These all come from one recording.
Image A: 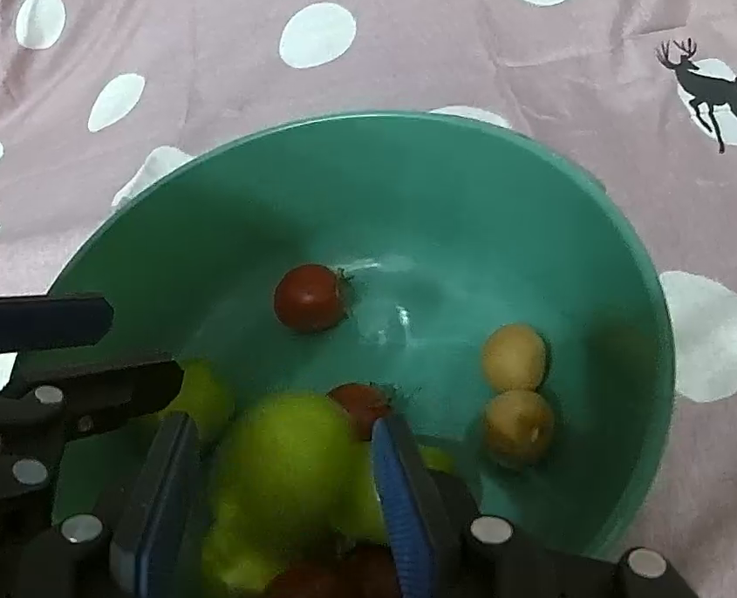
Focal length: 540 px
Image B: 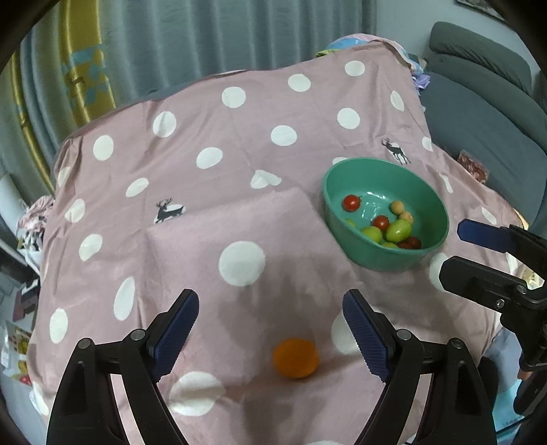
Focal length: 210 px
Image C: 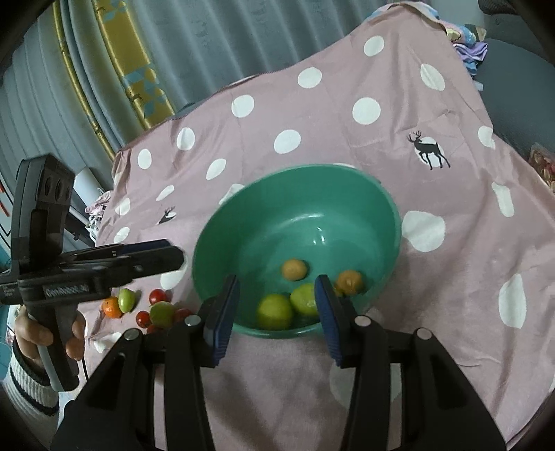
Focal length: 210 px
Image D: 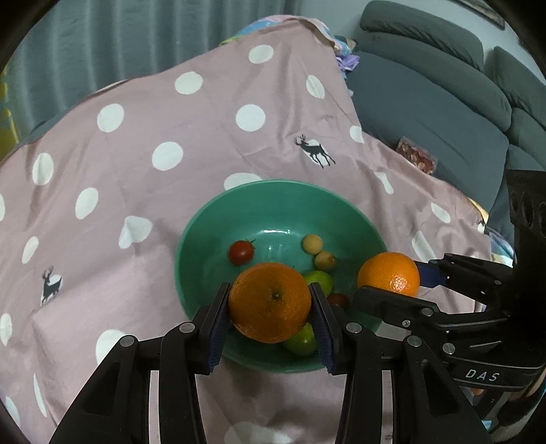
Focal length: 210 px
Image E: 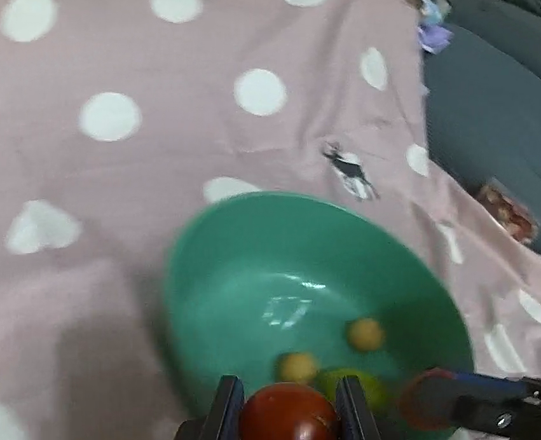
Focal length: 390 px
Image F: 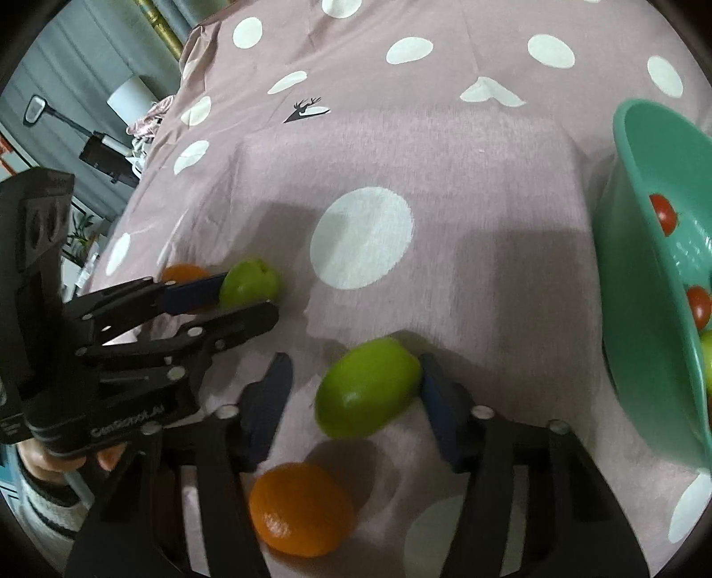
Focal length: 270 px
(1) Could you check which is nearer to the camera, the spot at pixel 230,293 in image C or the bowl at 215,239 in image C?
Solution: The spot at pixel 230,293 in image C
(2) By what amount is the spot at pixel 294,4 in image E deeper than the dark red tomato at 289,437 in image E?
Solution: 44.7 centimeters
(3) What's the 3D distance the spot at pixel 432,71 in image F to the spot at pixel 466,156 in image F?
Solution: 19.0 centimeters
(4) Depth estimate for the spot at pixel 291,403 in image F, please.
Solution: 14.0 centimeters
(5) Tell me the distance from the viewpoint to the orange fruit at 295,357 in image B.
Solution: 18.0 centimeters
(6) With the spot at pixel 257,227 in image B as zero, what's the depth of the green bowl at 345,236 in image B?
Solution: -7.5 centimeters
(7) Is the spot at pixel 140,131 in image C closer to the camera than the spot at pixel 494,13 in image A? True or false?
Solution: False
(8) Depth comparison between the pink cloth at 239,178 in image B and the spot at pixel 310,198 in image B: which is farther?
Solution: The pink cloth at 239,178 in image B
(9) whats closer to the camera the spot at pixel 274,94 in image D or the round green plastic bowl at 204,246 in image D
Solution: The round green plastic bowl at 204,246 in image D
